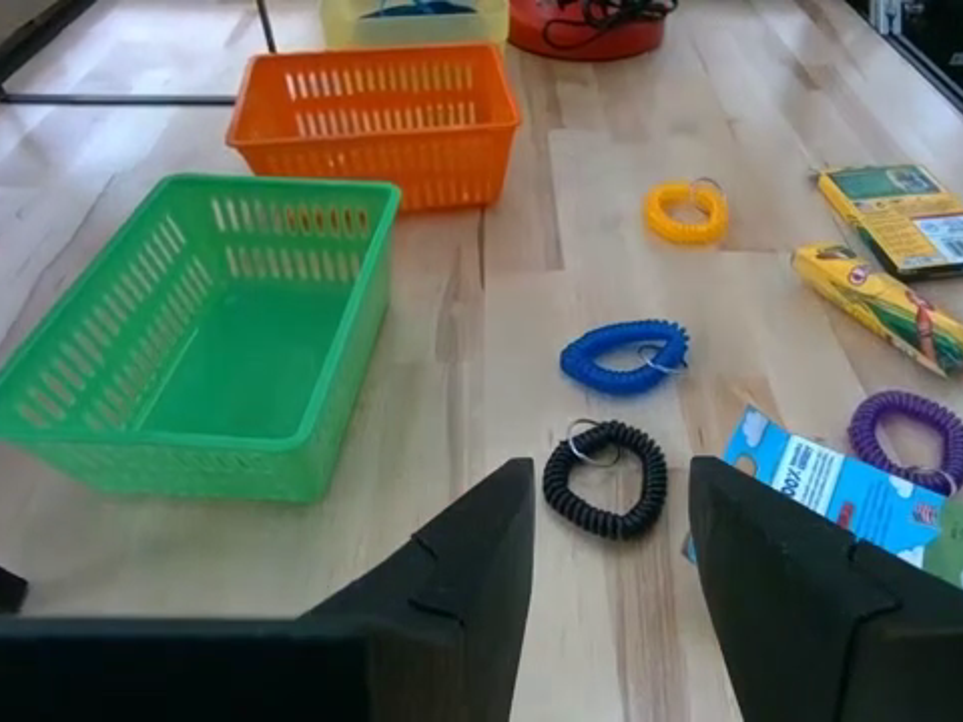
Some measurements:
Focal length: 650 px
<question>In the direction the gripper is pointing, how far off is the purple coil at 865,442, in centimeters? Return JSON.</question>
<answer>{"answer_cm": 14.9}</answer>
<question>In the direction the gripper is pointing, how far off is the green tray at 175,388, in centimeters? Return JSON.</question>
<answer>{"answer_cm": 16.7}</answer>
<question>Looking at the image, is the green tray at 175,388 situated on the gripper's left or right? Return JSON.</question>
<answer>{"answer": "left"}</answer>
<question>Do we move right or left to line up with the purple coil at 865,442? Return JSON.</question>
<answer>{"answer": "right"}</answer>
